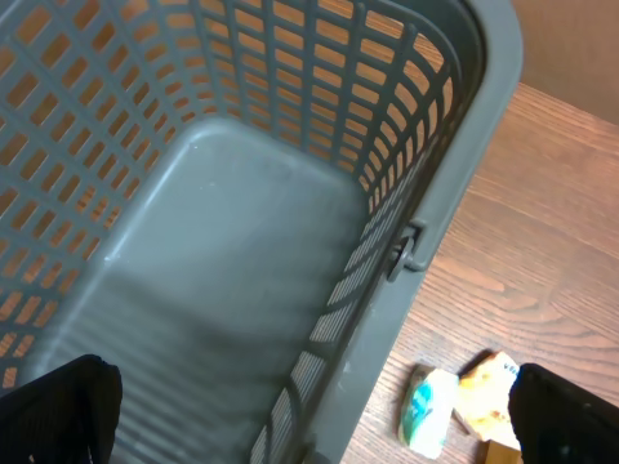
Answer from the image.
Prompt: Please give distance of the spot at 477,321 from the spot at 93,367.
1. 20.2 centimetres
2. 42.8 centimetres
Response: 2. 42.8 centimetres

Prompt: Depth to the spot at 146,398, please.
1. 41.5 centimetres
2. 11.1 centimetres
3. 80.3 centimetres
4. 21.4 centimetres
Response: 1. 41.5 centimetres

Prompt: If I'm looking through this camera, how far away is the spot at 414,59?
1. 6.7 centimetres
2. 57.9 centimetres
3. 28.2 centimetres
4. 13.7 centimetres
Response: 3. 28.2 centimetres

Prompt: depth of the spot at 497,115
1. 51.5 centimetres
2. 18.9 centimetres
3. 31.2 centimetres
Response: 2. 18.9 centimetres

Prompt: What distance is there between the spot at 146,398 and the spot at 414,59?
1. 69.3 centimetres
2. 39.0 centimetres
Response: 2. 39.0 centimetres

Prompt: How far is the spot at 252,54 from where the picture was taken?
1. 37.3 centimetres
2. 55.7 centimetres
Response: 1. 37.3 centimetres

Prompt: Along the viewing direction, how far away is the spot at 477,321?
1. 44.6 centimetres
2. 7.1 centimetres
3. 24.2 centimetres
4. 13.1 centimetres
Response: 1. 44.6 centimetres

Prompt: Which object, the spot at 547,182 or the spot at 93,367, has more distance to the camera?
1. the spot at 93,367
2. the spot at 547,182
Response: 2. the spot at 547,182

